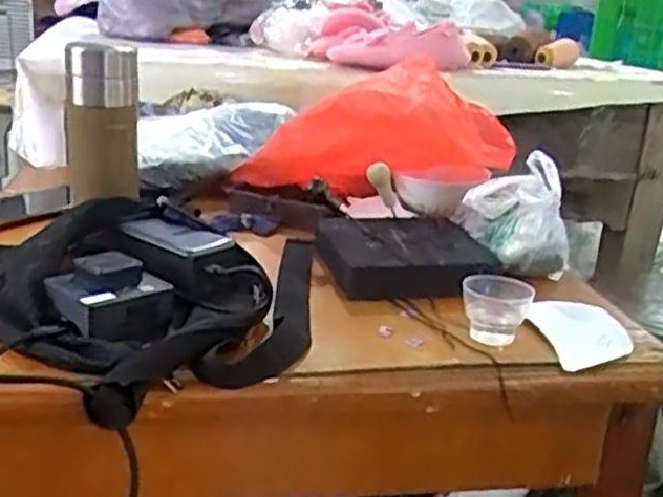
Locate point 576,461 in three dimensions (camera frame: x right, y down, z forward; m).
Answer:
(0.194, 0.169, 0.607)

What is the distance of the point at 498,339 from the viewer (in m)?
0.61

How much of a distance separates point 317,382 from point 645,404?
25.9 cm

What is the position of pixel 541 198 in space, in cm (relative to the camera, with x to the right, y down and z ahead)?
(19.3, -4.6, 70.1)

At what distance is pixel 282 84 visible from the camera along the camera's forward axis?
109.6 cm

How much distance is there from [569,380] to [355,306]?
0.19m

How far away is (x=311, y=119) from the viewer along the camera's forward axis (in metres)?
0.95

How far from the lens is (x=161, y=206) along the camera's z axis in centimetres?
70.2

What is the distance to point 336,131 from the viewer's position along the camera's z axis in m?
0.91

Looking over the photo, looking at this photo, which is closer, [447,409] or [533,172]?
[447,409]

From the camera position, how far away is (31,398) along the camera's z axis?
513 mm

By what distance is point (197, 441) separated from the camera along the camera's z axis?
54.7 cm

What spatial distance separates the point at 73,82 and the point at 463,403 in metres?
0.49

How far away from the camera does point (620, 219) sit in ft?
4.33

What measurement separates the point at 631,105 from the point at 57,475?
1.03m

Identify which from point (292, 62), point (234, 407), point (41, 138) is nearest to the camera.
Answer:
point (234, 407)

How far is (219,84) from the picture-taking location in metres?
1.13

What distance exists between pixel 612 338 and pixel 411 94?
13.84 inches

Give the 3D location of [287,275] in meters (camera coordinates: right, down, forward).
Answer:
(-0.041, 0.025, 0.729)

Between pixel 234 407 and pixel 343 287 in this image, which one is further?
pixel 343 287

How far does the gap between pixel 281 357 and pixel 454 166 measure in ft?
1.28

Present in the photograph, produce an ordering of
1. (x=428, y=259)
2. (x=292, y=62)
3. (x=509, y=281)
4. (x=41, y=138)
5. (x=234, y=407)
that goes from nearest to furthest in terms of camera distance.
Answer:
1. (x=234, y=407)
2. (x=509, y=281)
3. (x=428, y=259)
4. (x=41, y=138)
5. (x=292, y=62)
